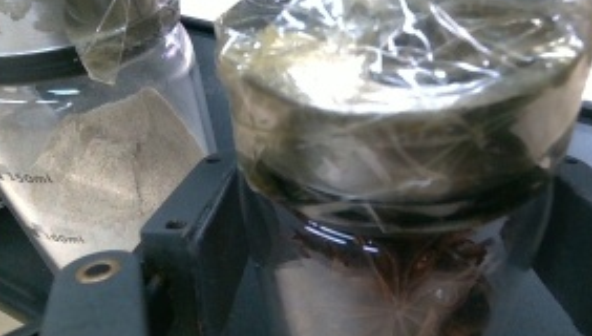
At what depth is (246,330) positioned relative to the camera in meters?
0.19

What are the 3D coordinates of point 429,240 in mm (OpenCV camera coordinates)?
(20, 11, 69)

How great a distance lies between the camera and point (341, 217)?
0.07 meters

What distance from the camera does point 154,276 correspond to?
0.257 feet

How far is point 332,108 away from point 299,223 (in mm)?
22

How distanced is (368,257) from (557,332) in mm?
158

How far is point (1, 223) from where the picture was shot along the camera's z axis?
24.9cm

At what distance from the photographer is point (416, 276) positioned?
73 millimetres

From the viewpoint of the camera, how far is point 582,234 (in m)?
0.08

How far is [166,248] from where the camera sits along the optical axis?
0.08 m

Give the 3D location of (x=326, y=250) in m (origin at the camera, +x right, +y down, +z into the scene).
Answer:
(0.005, 0.013, 0.075)

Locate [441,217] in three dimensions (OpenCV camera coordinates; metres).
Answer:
(0.022, 0.007, 0.066)

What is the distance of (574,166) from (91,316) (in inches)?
3.45

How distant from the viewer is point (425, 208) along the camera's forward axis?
0.215 feet

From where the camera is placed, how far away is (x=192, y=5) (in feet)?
1.60

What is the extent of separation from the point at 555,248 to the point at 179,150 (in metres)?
0.13

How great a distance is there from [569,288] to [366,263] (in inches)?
1.68
